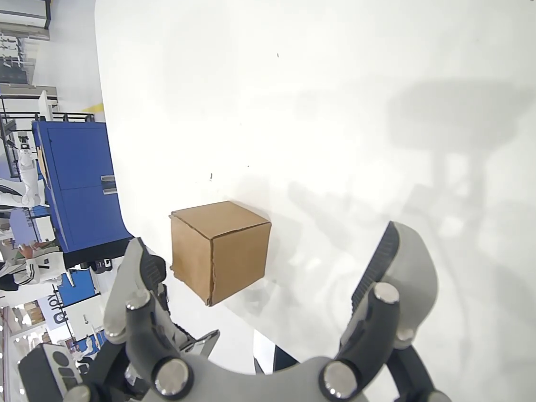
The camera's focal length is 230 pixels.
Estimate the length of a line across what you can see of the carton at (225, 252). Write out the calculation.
Physical span: about 11.0 cm
Edges: (172, 254), (267, 252)
Apparent span = sqrt((267 - 172)^2 + (254 - 252)^2) = 95 px
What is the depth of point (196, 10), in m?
0.268
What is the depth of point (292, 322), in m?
0.270
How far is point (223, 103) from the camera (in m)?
0.271
